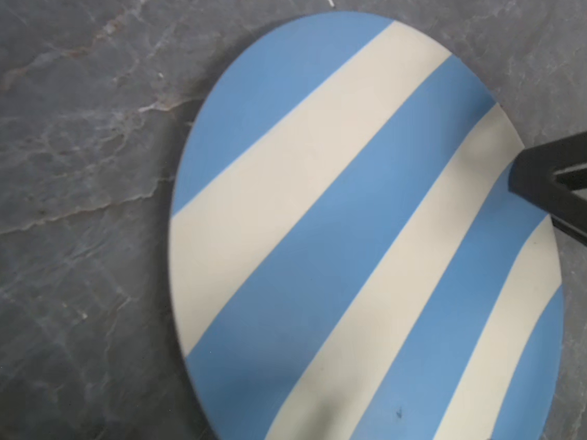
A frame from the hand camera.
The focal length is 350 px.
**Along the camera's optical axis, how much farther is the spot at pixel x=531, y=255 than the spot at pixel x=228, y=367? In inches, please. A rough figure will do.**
about 3 inches

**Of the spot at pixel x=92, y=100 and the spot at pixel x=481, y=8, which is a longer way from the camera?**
the spot at pixel x=481, y=8

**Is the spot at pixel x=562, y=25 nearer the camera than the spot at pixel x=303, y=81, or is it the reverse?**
the spot at pixel x=303, y=81

